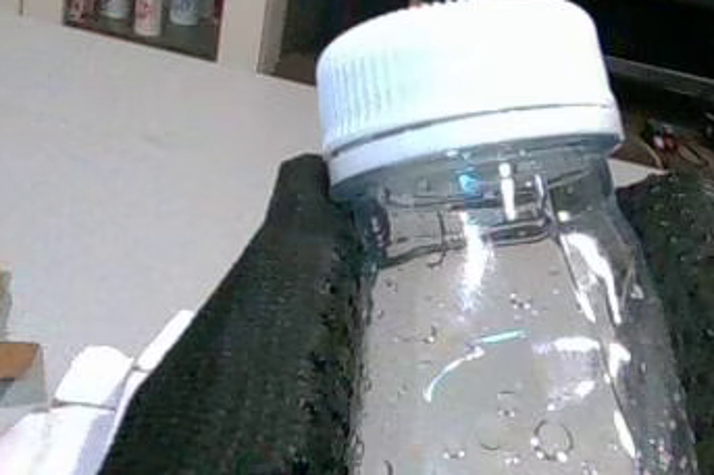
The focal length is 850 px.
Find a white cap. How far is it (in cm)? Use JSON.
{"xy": [469, 71], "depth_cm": 8.0}
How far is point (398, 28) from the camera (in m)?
0.08
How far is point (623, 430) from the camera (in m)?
0.07
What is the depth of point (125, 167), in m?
0.51
